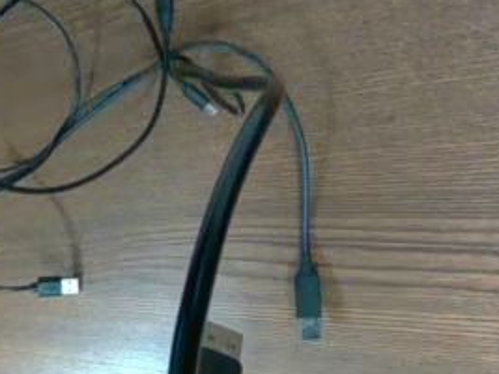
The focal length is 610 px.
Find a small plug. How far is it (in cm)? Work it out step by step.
Location: (305, 275)
Edges: (306, 258), (310, 339)
Apparent span = √((310 − 306)² + (339 − 258)²) = 81 px
True span ≈ 4.7 cm
Depth = focal length × true span / apparent span = 610 × 4.7 / 81 = 35.4 cm
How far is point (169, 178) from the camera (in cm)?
39.0
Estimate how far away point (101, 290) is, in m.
0.44
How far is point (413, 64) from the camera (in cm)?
29.6
